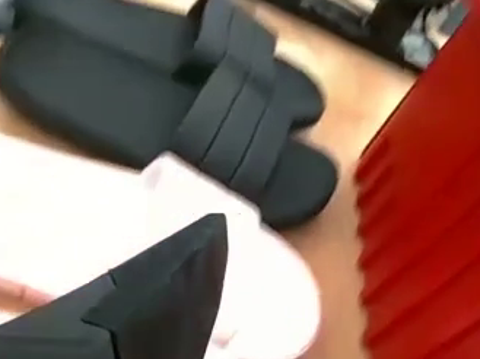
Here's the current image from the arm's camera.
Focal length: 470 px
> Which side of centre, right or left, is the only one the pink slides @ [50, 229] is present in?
left
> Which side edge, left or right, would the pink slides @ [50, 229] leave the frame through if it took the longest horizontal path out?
right
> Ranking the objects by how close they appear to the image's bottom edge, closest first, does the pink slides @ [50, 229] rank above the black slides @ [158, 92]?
yes
